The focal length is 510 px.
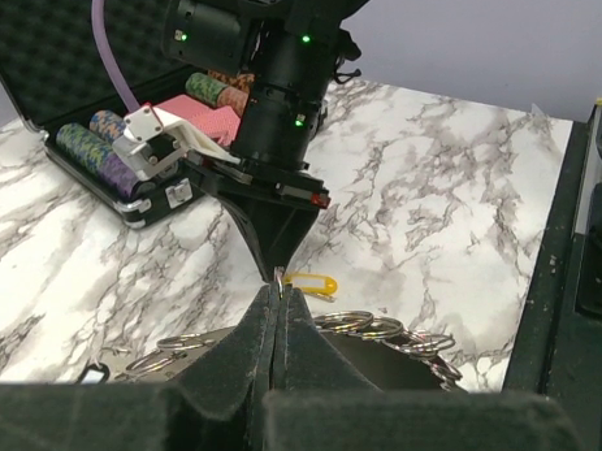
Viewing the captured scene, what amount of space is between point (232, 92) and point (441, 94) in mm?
333

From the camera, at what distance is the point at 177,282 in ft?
1.56

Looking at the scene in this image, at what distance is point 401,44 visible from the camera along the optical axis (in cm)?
77.4

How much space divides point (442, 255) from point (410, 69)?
404 millimetres

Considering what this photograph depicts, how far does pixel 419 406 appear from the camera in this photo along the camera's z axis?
0.03 meters

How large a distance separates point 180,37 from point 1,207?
0.35m

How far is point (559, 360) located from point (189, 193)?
38.5 centimetres

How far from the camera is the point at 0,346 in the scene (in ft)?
1.40

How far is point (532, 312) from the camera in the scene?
43.7 cm

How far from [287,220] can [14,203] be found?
353 mm

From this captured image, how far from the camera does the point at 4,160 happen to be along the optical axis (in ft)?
2.13

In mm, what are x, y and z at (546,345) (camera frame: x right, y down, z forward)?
(202, 98, 412)

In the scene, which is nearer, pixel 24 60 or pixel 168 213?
pixel 168 213

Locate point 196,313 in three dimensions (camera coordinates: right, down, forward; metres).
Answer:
(-0.091, 0.078, 0.446)

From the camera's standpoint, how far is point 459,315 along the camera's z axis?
1.427ft

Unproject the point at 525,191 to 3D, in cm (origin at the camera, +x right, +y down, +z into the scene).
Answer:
(25.0, -3.7, 56.3)

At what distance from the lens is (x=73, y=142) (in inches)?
23.35

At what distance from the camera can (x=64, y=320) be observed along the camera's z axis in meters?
0.45

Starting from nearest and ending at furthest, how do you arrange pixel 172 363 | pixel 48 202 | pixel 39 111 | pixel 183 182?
pixel 172 363, pixel 183 182, pixel 48 202, pixel 39 111

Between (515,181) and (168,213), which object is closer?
(168,213)

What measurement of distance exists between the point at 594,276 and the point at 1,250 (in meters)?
0.57

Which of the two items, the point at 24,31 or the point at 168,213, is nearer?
the point at 168,213

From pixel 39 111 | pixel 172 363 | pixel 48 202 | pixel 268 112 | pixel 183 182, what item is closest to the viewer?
pixel 268 112
